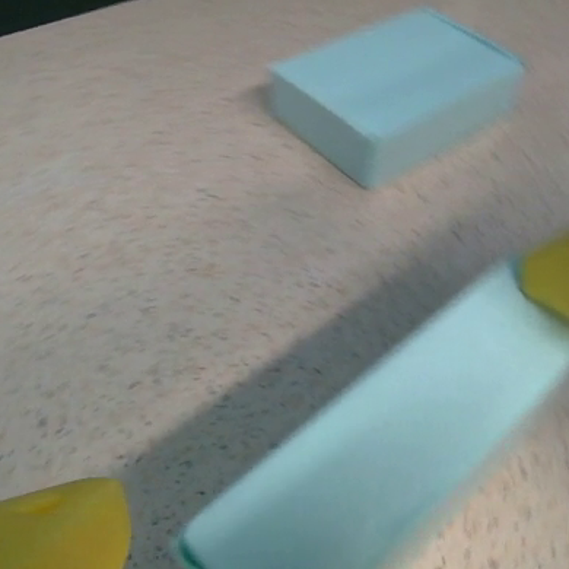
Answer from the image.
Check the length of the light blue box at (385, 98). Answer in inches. 6.3 in
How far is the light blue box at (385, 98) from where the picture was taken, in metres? 0.369 m
